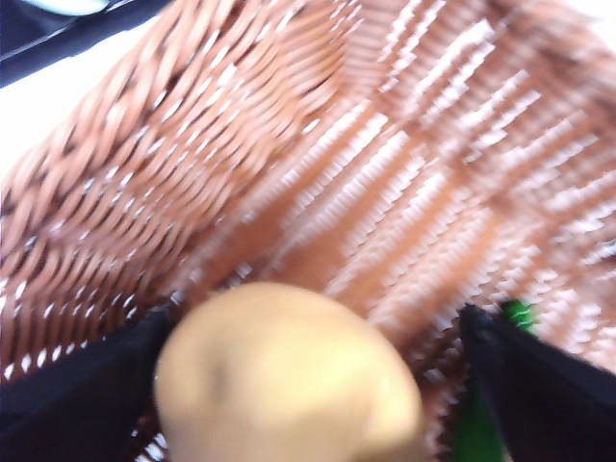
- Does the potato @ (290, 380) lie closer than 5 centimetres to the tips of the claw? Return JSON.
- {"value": true}
